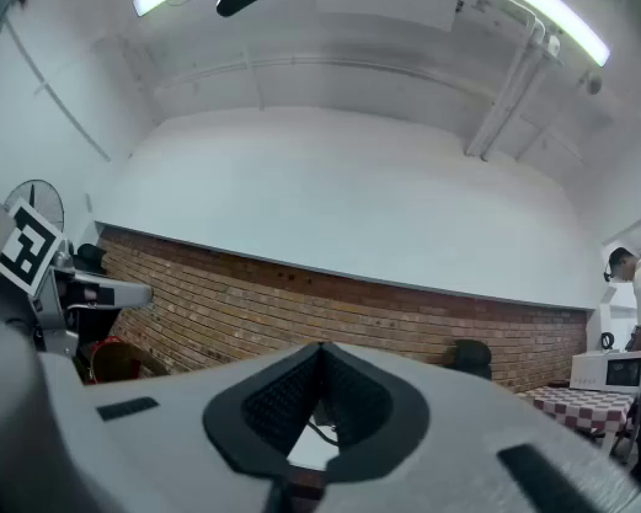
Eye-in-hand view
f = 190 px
<question>Estimate depth: the spot at pixel (447, 112). A rough figure will do.</question>
<answer>In this image, the depth of the spot at pixel (447, 112) is roughly 1.3 metres.</answer>
<question>Quick one: the spot at pixel (186, 153) or the spot at pixel (308, 358), which is farther out from the camera?</question>
<answer>Ranking the spot at pixel (308, 358) and the spot at pixel (186, 153) by depth, the farther comes out as the spot at pixel (186, 153).</answer>
<question>How much larger is the depth of the spot at pixel (260, 91) than that of the spot at pixel (171, 202)? A rough figure will do.</question>
<answer>The depth gap between the spot at pixel (171, 202) and the farther spot at pixel (260, 91) is 0.3 metres.</answer>
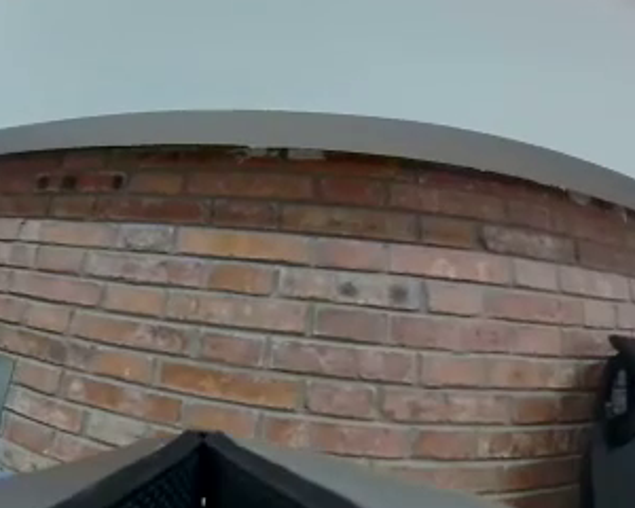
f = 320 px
<question>Estimate depth: the spot at pixel (43, 202). A rough figure will do.</question>
<answer>In this image, the depth of the spot at pixel (43, 202) is roughly 0.5 metres.</answer>
<question>Quick one: the spot at pixel (100, 447) or the spot at pixel (159, 64), which is farther out from the camera?</question>
<answer>Ranking the spot at pixel (159, 64) and the spot at pixel (100, 447) by depth, the farther comes out as the spot at pixel (159, 64).</answer>
<question>How much larger is the depth of the spot at pixel (157, 3) than that of the spot at pixel (60, 94)? A rough figure will do.</question>
<answer>The depth gap between the spot at pixel (60, 94) and the farther spot at pixel (157, 3) is 0.1 metres.</answer>
